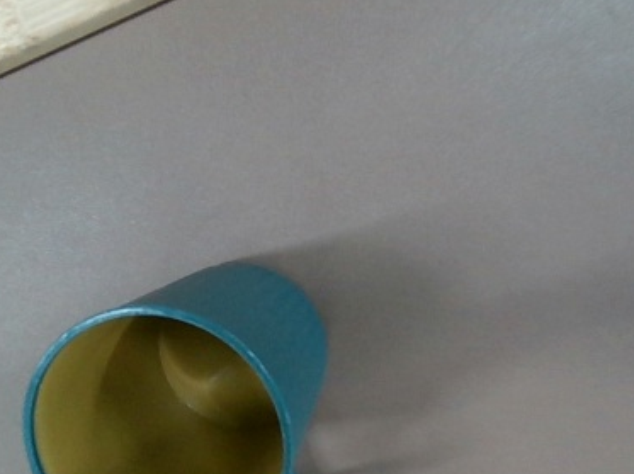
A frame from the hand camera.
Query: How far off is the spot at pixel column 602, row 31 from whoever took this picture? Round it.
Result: About 24 cm from the camera.
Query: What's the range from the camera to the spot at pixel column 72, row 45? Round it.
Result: Maybe 28 cm.
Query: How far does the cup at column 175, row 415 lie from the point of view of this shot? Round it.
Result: Maybe 27 cm.
